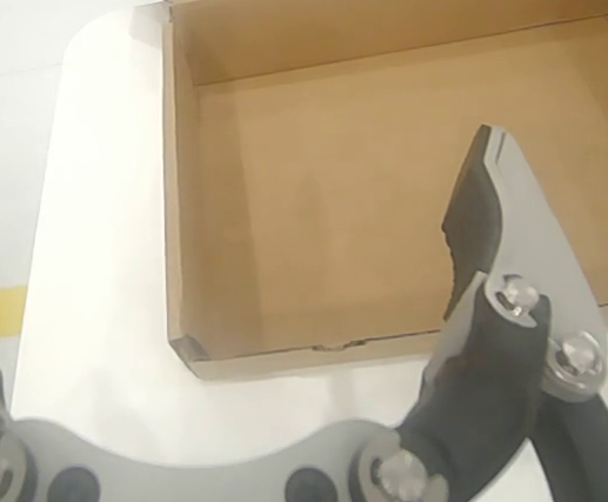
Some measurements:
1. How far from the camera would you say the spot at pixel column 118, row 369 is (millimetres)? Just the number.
321
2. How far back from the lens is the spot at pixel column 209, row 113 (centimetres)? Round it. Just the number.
39
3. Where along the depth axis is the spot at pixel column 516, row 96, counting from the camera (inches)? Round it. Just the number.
15
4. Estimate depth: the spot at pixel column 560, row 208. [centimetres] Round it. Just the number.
35
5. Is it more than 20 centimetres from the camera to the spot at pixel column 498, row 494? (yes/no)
Yes.
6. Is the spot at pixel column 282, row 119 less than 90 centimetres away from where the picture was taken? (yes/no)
Yes.
